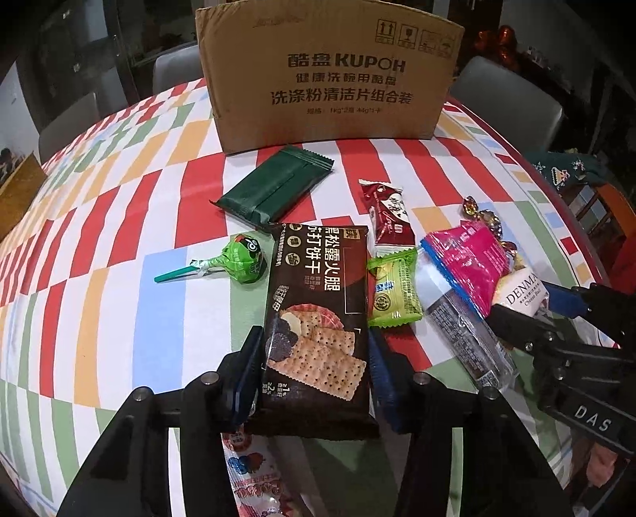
(1) Is the camera closer to the dark green packet near (274,187) than to the green lollipop near (243,259)?
a) No
b) Yes
Solution: a
(2) Which is nearest the camera out of the dark red wrapped sweet near (386,219) and the dark cracker packet near (316,318)?
a) the dark red wrapped sweet
b) the dark cracker packet
Solution: b
(3) Is the patterned tablecloth near (119,247) less than 30 centimeters out from the lens?
a) No
b) Yes
Solution: b
(4) Tell me the distance from the camera to the cardboard box near (330,76).
a) 22.3 centimeters
b) 15.4 centimeters
Solution: b
(5) How far back from the lens is the spot at pixel (297,175)?
a) 17.6 centimeters
b) 3.9 centimeters
c) 8.3 centimeters
d) 37.3 centimeters
Solution: a
(6) The spot at pixel (344,227) is how far from the camera?
a) 26.9 centimeters
b) 14.1 centimeters
Solution: b
